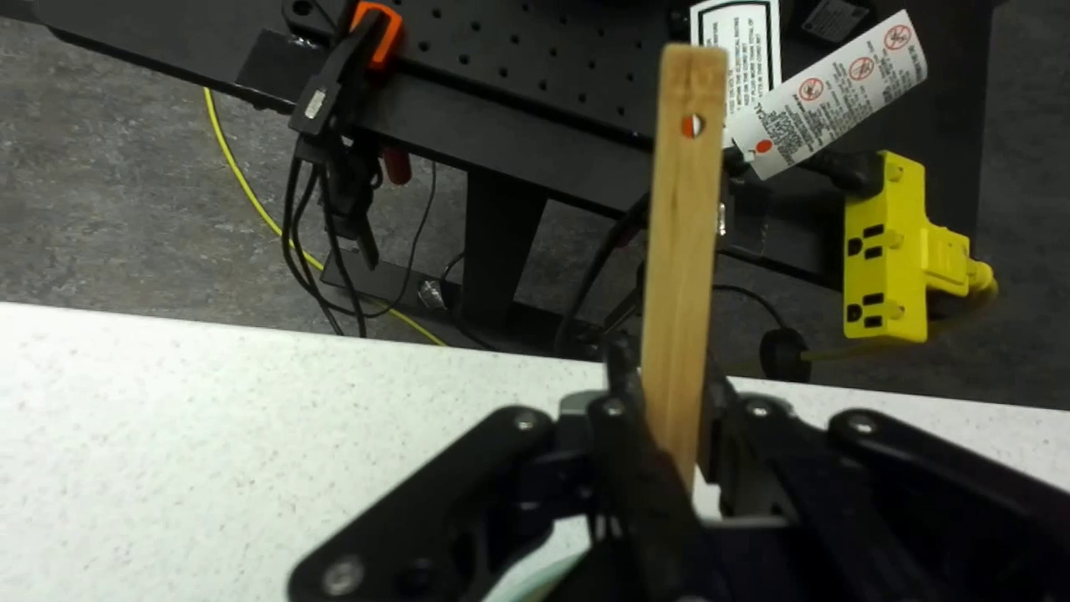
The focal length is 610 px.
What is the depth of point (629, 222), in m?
0.37
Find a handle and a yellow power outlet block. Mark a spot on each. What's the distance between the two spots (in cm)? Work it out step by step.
Handle: at (683, 251), depth ≈ 13.2 cm
Yellow power outlet block: at (885, 251), depth ≈ 33.6 cm
Offset across the image ≈ 16.0 cm
Depth offset = 33.6 − 13.2 = 20.4 cm
Straight-line distance = √(offset across the image² + depth offset²) = √(16.0² + 20.4²) = 25.9 cm
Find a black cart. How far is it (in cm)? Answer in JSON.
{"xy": [536, 124], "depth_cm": 37.8}
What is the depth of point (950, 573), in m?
0.10
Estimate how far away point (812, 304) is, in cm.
128.6
